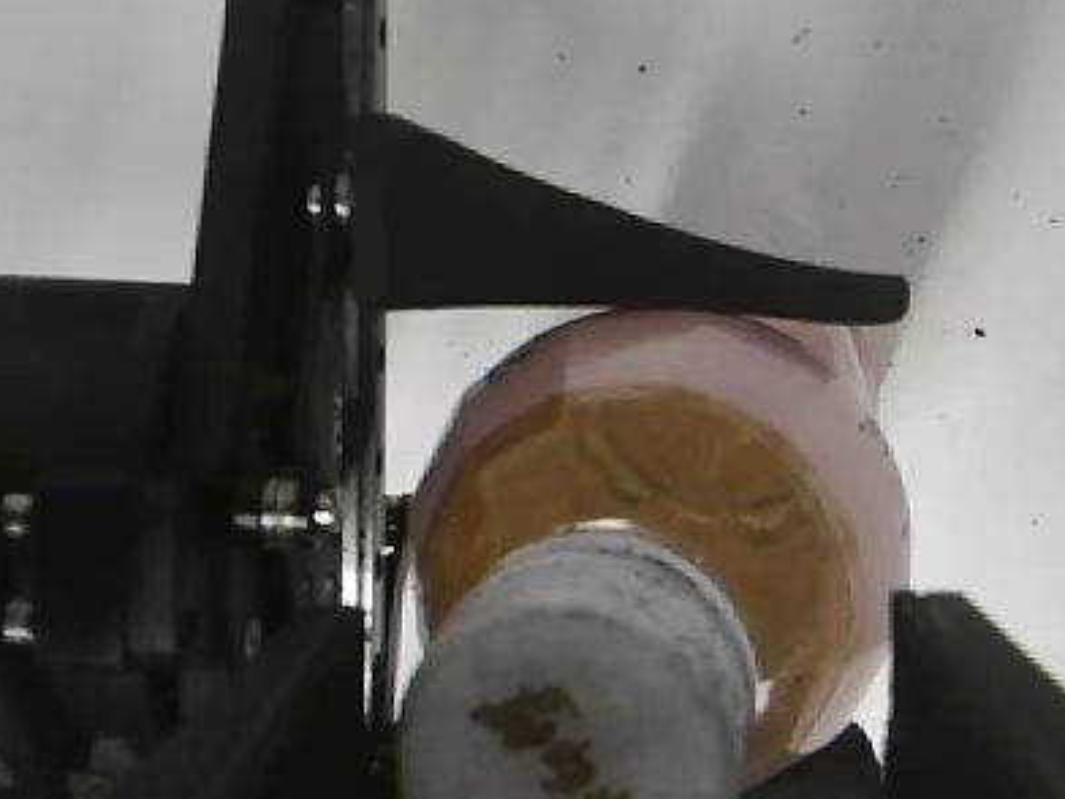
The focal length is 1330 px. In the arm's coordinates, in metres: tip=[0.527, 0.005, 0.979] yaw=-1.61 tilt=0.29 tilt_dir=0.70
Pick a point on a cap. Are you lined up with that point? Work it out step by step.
Cap: pixel (577, 756)
Where the gripper would land: (632, 699)
Gap right in the picture ≈ -0.002 m
Gap up in the picture ≈ 0.000 m
Picture right, in the arm's axes = (cos(yaw), sin(yaw)) = (cos(-1.61), sin(-1.61)) = (-0.039, -0.999)
Picture up, in the arm's axes = (-sin(yaw), cos(yaw)) = (0.999, -0.039)
Move = gap right × picture right + gap up × picture up = -0.002 × (-0.039, -0.999) + 0.000 × (0.999, -0.039) = (0.000, 0.002) m
Target = tip + move = (0.527, 0.005) + (0.000, 0.002) = (0.527, 0.007) m
Distance to move = √(0.000² + 0.002²) = 0.002 m
Lined up (within 0.02 m)? 0.002 < 0.02, so yes
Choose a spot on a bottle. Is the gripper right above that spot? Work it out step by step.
Bottle: pixel (666, 485)
Where the gripper would land: (632, 699)
Gap right in the picture ≈ -0.001 m
Gap up in the picture ≈ 0.013 m
Picture right, in the arm's axes = (cos(yaw), sin(yaw)) = (cos(-1.61), sin(-1.61)) = (-0.039, -0.999)
Picture up, in the arm's axes = (-sin(yaw), cos(yaw)) = (0.999, -0.039)
Move = gap right × picture right + gap up × picture up = -0.001 × (-0.039, -0.999) + 0.013 × (0.999, -0.039) = (0.013, 0.000) m
Target = tip + move = (0.527, 0.005) + (0.013, 0.000) = (0.540, 0.005) m
Distance to move = √(0.013² + 0.000²) = 0.013 m
Lined up (within 0.02 m)? 0.013 < 0.02, so yes
